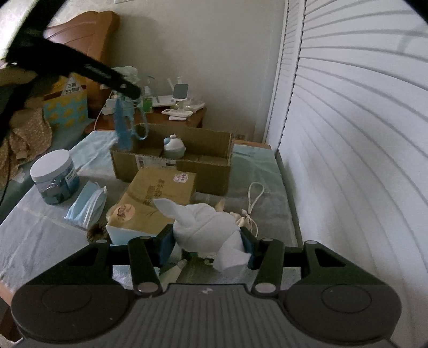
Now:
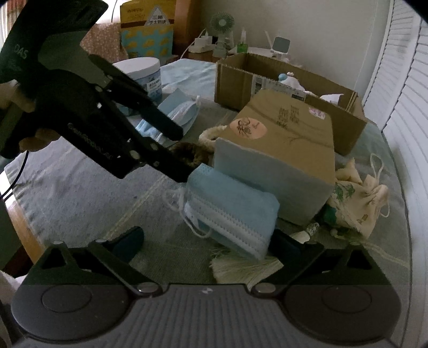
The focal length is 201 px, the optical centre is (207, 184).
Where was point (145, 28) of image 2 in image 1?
[63, 98]
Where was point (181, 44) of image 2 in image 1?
[95, 107]
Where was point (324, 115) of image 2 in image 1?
[188, 177]
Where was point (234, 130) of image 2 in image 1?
[115, 217]
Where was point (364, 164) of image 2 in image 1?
[243, 196]
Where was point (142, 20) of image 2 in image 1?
[59, 90]
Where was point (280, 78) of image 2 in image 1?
[165, 142]
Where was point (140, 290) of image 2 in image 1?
on the gripper
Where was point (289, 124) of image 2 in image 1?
[153, 199]
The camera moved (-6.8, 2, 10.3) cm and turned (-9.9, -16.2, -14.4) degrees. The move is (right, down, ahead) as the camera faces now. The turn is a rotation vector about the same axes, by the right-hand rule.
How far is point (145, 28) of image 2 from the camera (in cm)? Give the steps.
Same point in image 1: (63, 98)
Lens distortion: too large to triangulate
Depth ≈ 63.6 cm
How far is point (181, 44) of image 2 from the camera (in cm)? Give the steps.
Same point in image 1: (95, 107)
Lens distortion: too large to triangulate
Depth ≈ 77.0 cm
